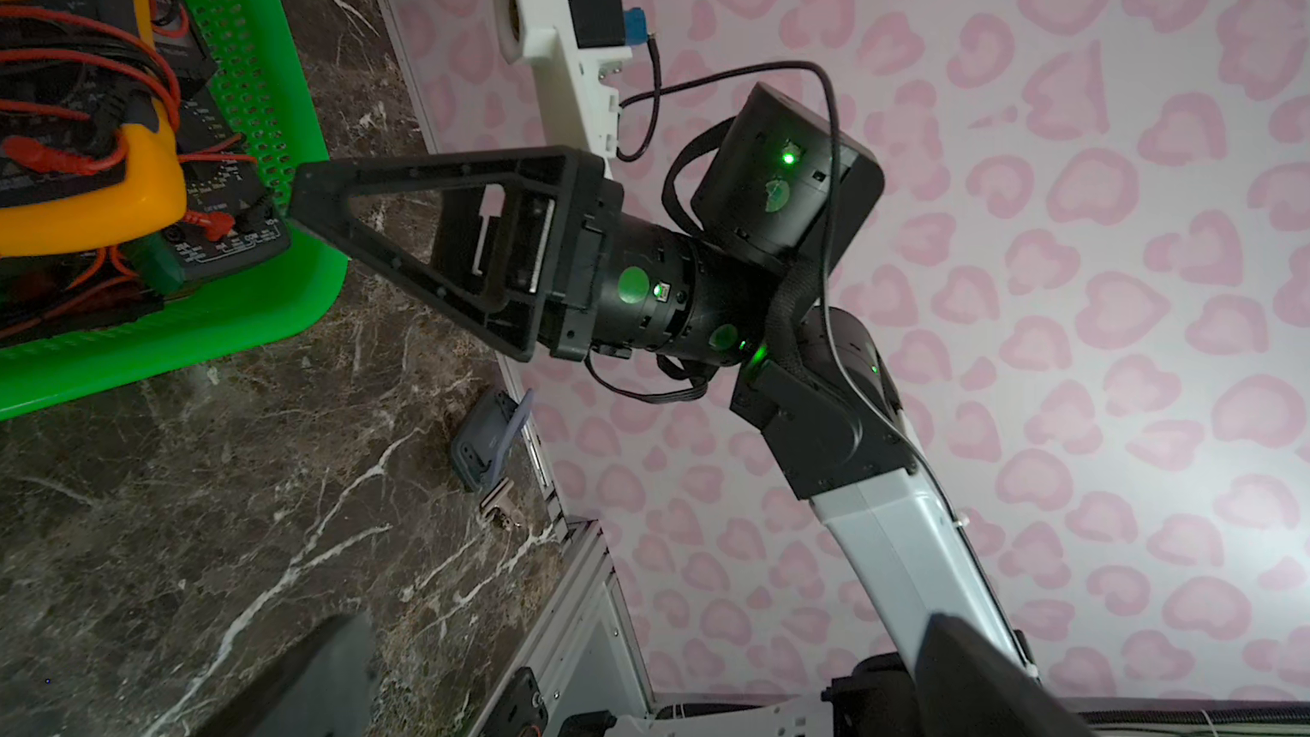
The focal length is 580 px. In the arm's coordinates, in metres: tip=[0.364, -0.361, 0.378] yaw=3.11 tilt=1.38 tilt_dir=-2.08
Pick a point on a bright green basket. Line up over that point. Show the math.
Bright green basket: pixel (278, 119)
Going straight down, the gripper lands: left of the image
Error right in the image: about 0.025 m
Error up in the image: about 0.286 m
Image right, in the arm's axes = (cos(yaw), sin(yaw)) = (cos(3.11), sin(3.11)) = (-1.000, 0.032)
Image up, in the arm's axes = (-sin(yaw), cos(yaw)) = (-0.032, -1.000)
Move = error right * image right + error up * image up = 0.025 * (-1.000, 0.032) + 0.286 * (-0.032, -1.000) = (-0.034, -0.285) m
Target = tip + move = (0.364, -0.361) + (-0.034, -0.285) = (0.330, -0.646) m
Distance to move = sqrt((-0.034)^2 + (-0.285)^2) = 0.287 m
Already lined up (within 0.02 m)? 0.287 >= 0.02, so no
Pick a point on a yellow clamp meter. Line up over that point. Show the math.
Yellow clamp meter: pixel (43, 76)
Going straight down, the gripper lands: left of the image
Error right in the image: about -0.068 m (measured parallel to the ground, though from here the point appears right of the landing spot)
Error up in the image: about 0.179 m
Image right, in the arm's axes = (cos(yaw), sin(yaw)) = (cos(3.11), sin(3.11)) = (-1.000, 0.032)
Image up, in the arm's axes = (-sin(yaw), cos(yaw)) = (-0.032, -1.000)
Move = error right * image right + error up * image up = -0.068 * (-1.000, 0.032) + 0.179 * (-0.032, -1.000) = (0.062, -0.181) m
Target = tip + move = (0.364, -0.361) + (0.062, -0.181) = (0.426, -0.542) m
Distance to move = sqrt(0.062^2 + (-0.181)^2) = 0.191 m
Already lined up (within 0.02 m)? 0.191 >= 0.02, so no
